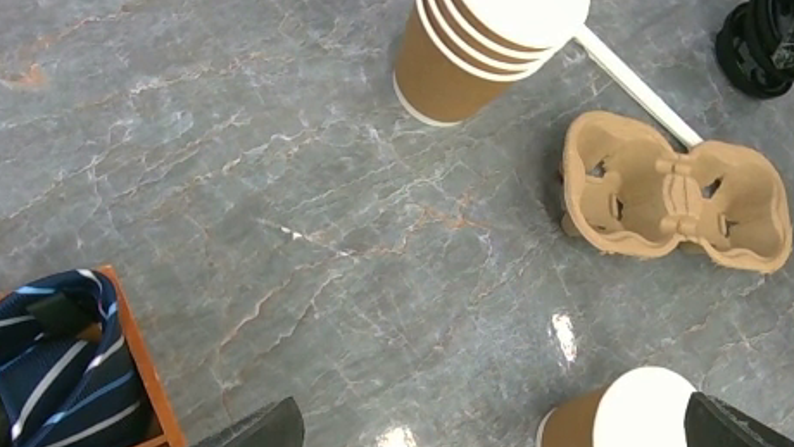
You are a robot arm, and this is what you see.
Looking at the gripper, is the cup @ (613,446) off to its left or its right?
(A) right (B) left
(A) right
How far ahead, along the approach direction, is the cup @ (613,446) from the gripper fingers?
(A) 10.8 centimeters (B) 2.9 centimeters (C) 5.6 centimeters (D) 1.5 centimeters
(A) 10.8 centimeters
